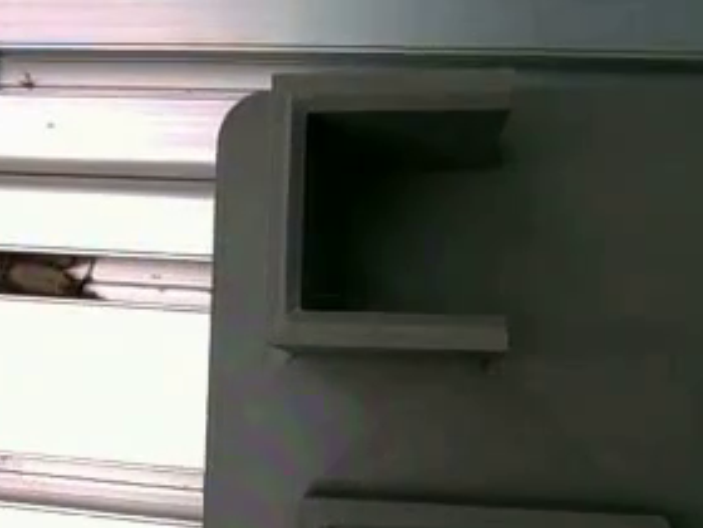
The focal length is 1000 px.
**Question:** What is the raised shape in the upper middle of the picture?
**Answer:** a dark grey three-sided frame

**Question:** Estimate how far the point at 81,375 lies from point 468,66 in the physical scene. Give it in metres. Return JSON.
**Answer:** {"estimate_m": 0.086}

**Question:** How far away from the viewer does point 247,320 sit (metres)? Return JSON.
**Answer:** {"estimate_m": 0.163}

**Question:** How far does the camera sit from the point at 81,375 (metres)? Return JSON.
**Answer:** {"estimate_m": 0.172}

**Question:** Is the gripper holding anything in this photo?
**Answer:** No gripper can be seen in the photo, so nothing is visibly being held.

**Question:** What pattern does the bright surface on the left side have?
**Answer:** It has horizontal lines or grooves running across it.

